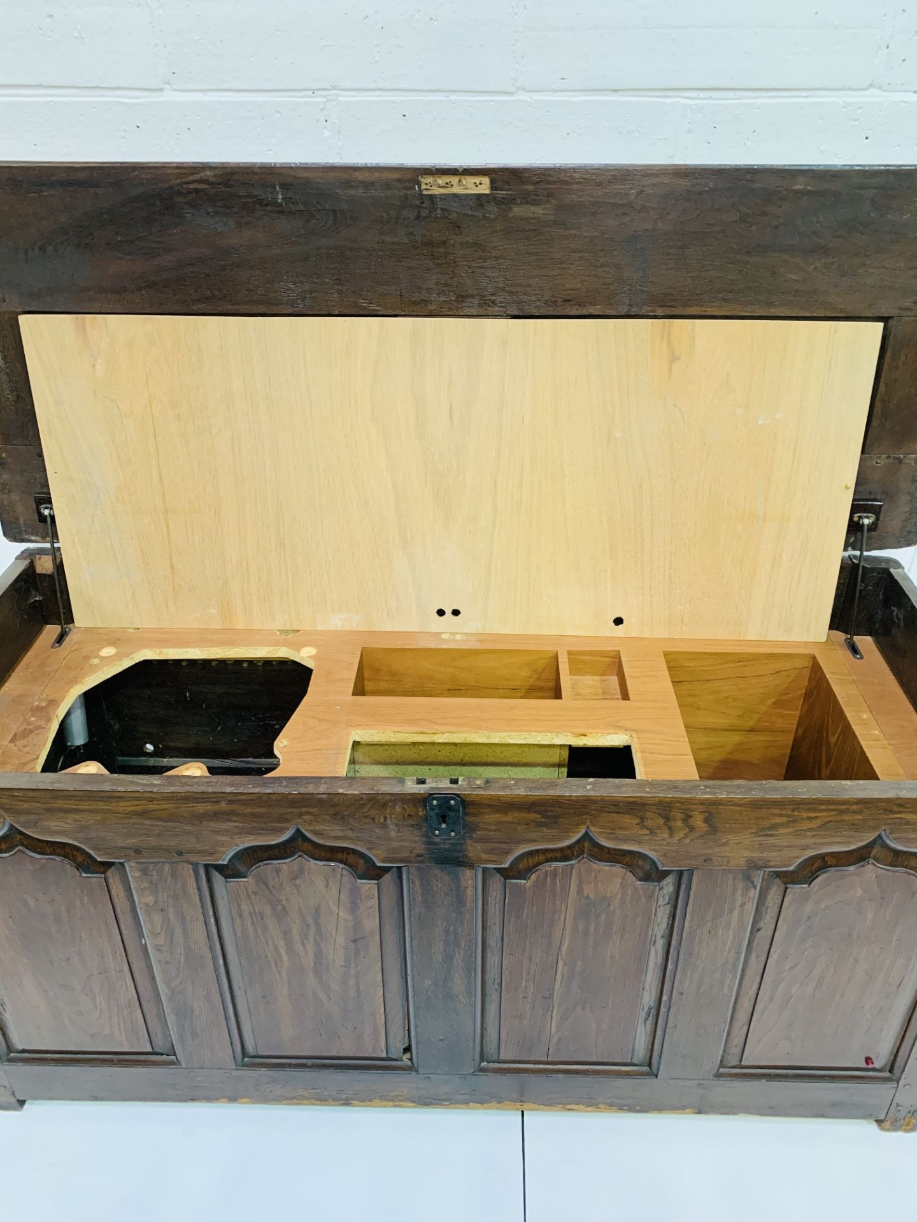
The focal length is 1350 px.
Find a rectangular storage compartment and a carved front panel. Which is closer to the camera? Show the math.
Rectangular storage compartment: pixel (458, 674), depth ≈ 205.7 cm
Carved front panel: pixel (313, 960), depth ≈ 177.0 cm
Depths: 177.0 < 205.7
Closer: carved front panel
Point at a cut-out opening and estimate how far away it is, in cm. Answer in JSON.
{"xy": [487, 762], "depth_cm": 193.3}
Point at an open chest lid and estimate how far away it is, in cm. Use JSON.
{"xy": [454, 473], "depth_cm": 198.8}
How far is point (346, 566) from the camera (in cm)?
205.0
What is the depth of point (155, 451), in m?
1.986
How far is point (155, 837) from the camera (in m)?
1.662
